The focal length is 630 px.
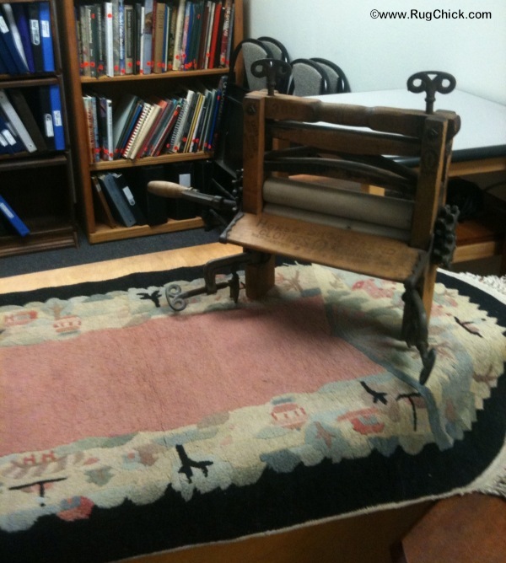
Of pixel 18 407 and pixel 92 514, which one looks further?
pixel 18 407

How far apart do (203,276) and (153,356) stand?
0.26 meters

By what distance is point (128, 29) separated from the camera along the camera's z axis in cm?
266

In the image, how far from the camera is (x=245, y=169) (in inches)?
40.3

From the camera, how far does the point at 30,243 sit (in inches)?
113

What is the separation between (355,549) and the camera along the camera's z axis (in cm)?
94

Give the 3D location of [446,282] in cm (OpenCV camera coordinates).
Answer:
(39, 0, 128)

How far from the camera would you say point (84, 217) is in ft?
9.82

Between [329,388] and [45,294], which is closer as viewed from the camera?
[329,388]

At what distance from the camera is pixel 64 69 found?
271cm

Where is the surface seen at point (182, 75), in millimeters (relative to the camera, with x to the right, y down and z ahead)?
(-318, -930, 2850)

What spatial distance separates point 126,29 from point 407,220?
2125 millimetres

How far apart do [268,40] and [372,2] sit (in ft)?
2.09

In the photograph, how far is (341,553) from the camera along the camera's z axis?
932mm

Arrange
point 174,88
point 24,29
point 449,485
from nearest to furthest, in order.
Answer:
1. point 449,485
2. point 24,29
3. point 174,88

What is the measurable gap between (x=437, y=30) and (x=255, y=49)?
98 cm

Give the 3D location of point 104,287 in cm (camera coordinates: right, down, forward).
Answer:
(-29, 1, 121)

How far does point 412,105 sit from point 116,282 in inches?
37.6

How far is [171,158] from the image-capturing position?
2969 millimetres

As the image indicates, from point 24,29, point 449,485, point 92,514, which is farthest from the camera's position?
point 24,29

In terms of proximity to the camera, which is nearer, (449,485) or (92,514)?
(92,514)

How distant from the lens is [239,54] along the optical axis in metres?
2.89

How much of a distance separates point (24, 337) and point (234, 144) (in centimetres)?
196
